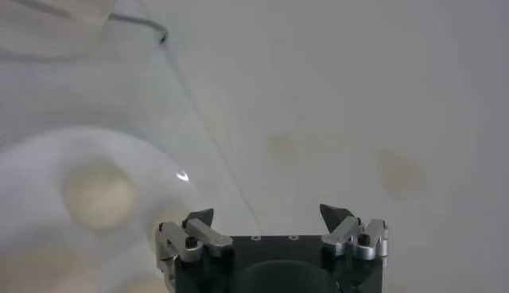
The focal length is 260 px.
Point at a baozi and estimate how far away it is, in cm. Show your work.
Location: (99, 195)
Opposite edges: (85, 167), (114, 225)
Apparent size = √((114 − 85)² + (225 − 167)²) = 65 px
Actual size ≈ 8.9 cm
Depth = focal length × actual size ÷ apparent size = 260 × 8.9 ÷ 65 = 35.6 cm
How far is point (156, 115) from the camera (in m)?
0.559
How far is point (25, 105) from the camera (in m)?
0.341
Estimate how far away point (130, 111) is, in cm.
49.8
